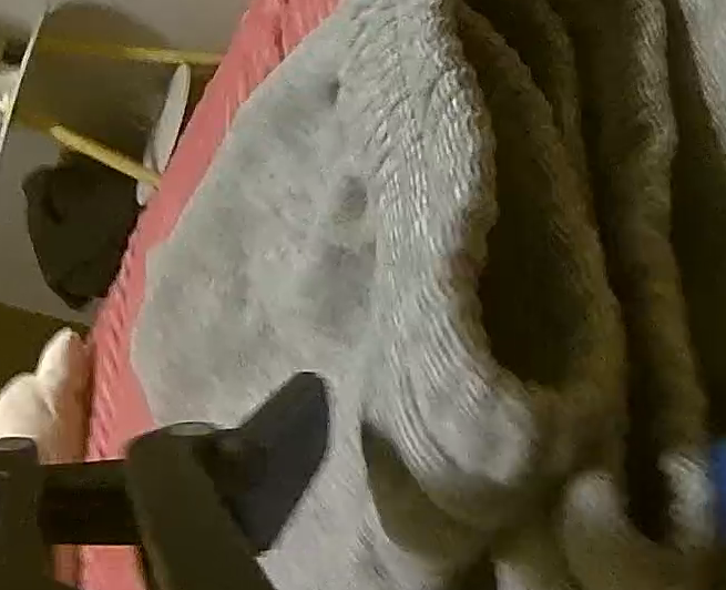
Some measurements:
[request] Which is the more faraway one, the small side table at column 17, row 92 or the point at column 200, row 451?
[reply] small side table at column 17, row 92
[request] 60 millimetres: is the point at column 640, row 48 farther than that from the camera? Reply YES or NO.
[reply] YES
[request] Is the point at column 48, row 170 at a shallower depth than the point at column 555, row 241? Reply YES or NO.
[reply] NO
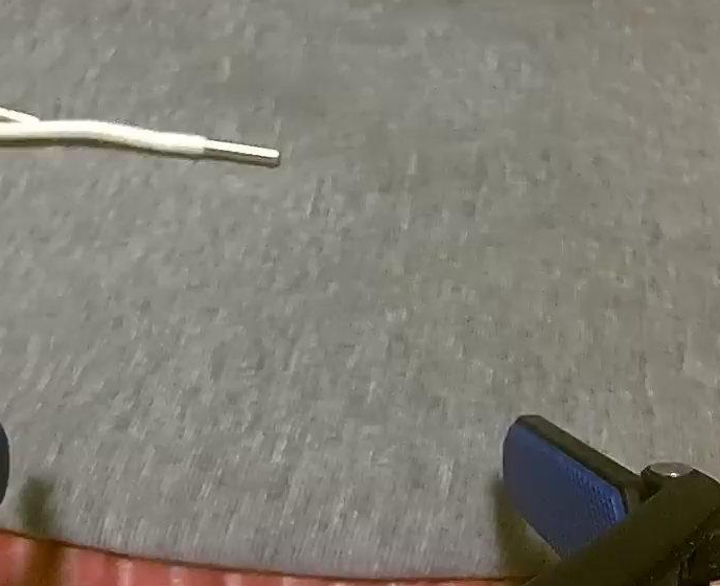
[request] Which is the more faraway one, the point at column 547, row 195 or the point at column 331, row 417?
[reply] point at column 547, row 195
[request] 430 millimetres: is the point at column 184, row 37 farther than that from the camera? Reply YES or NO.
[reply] NO
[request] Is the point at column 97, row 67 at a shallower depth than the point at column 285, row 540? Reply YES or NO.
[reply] NO
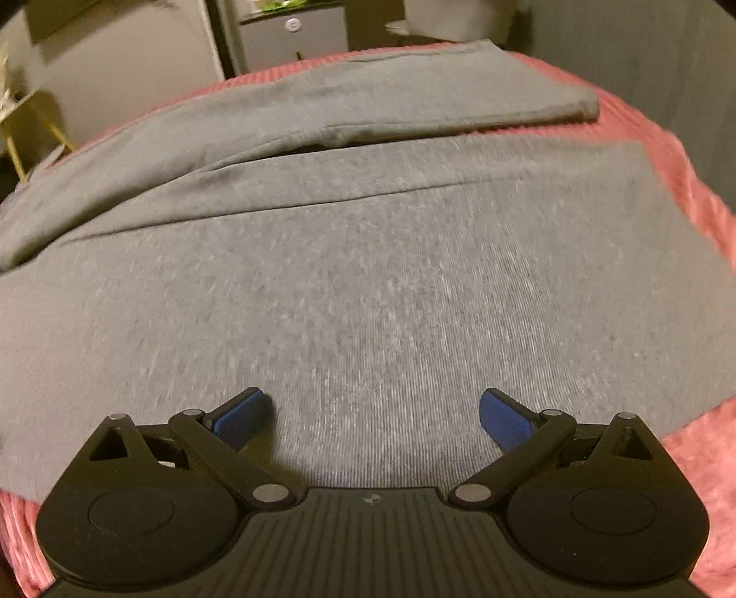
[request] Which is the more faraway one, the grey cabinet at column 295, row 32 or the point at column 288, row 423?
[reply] grey cabinet at column 295, row 32
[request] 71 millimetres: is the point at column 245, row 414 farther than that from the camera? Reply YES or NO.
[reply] YES
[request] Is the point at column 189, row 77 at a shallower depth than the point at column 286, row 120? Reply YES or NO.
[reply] NO
